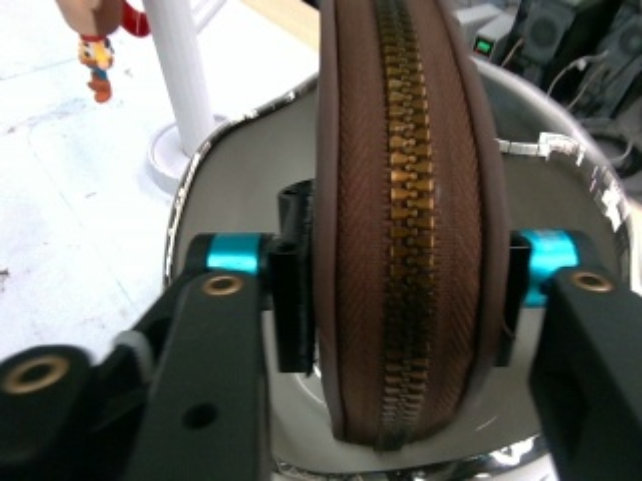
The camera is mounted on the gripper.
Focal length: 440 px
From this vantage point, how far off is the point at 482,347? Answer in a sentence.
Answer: From the look of it, the point at 482,347 is 7.8 cm from the camera.
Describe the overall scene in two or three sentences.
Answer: A two-fingered gripper holds a brown item with a long brass-coloured zipper above a grey, shiny-rimmed container. A white surface with a white post and a small cartoon-like figure is at the upper left. Dark electronics and cables can be seen at the upper right.
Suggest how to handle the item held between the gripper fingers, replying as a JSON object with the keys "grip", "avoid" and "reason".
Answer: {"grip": "hold it by its two broad sides with gentle, even pressure", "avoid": "catching the fingers on the zipper teeth", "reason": "the sides look soft and the zipper could snag"}
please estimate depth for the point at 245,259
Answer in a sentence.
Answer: In this image, the depth of the point at 245,259 is roughly 8.9 cm.
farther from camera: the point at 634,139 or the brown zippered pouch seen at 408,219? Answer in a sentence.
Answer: Between the point at 634,139 and the brown zippered pouch seen at 408,219, the object deeper in the scene is the point at 634,139.
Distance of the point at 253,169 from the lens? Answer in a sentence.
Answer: The camera sees the point at 253,169 at a depth of 15.4 cm.
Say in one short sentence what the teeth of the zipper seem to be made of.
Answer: The teeth seem to be made of brass-coloured metal.
